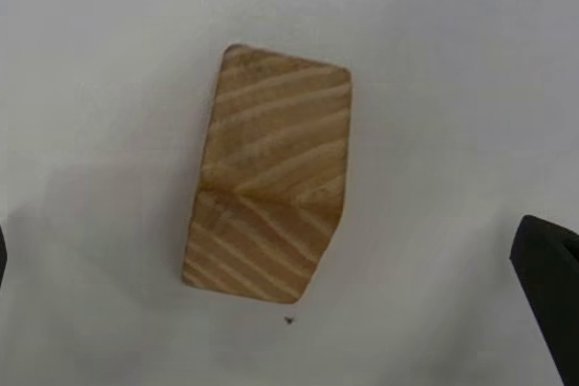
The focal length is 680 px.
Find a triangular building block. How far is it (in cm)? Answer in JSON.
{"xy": [271, 175], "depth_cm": 11.4}
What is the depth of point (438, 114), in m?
0.132
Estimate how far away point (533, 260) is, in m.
0.118
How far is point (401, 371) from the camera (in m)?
0.145
